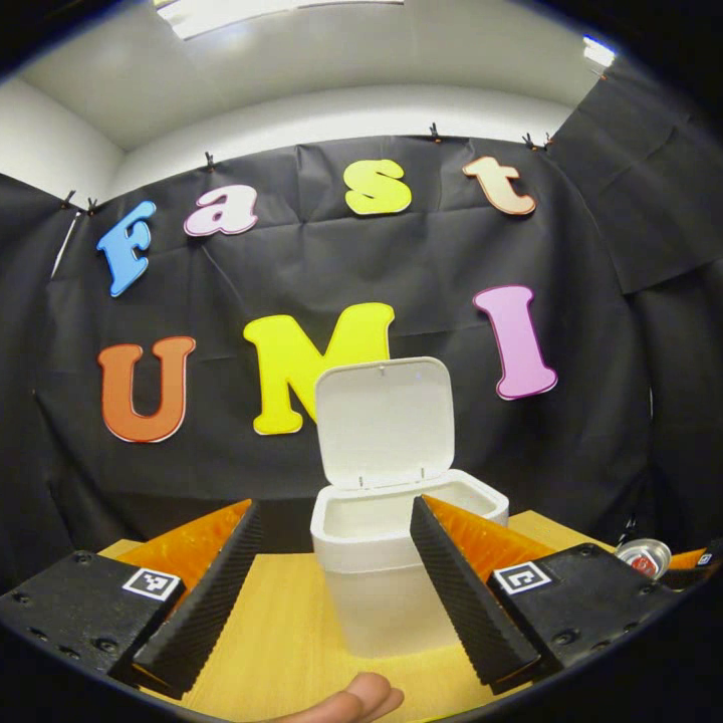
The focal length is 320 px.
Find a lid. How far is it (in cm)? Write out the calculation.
Position in the image: (384, 400)
Opposite edges: (319, 431), (452, 415)
Apparent size = sqrt((452 - 319)^2 + (431 - 415)^2) = 134 px
Real size: about 18.2 cm
Distance = focal length * real size / apparent size = 320 * 18.2 / 134 = 43.5 cm
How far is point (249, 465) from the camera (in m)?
0.633
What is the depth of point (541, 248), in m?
0.681
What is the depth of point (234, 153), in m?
0.809
